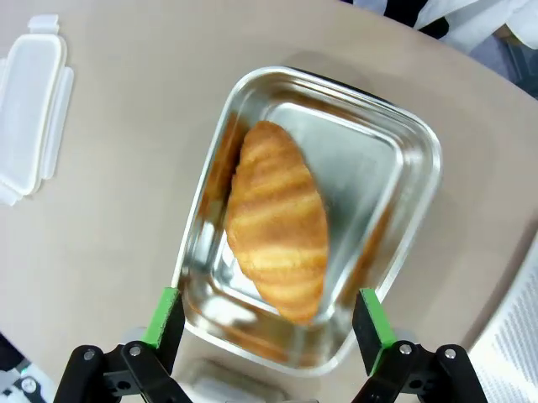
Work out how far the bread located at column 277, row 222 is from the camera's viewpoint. I'd estimate 7.2 in.
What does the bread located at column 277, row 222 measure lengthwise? close to 5.0 in
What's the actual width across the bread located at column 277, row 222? About 2.7 in, judging by the image.
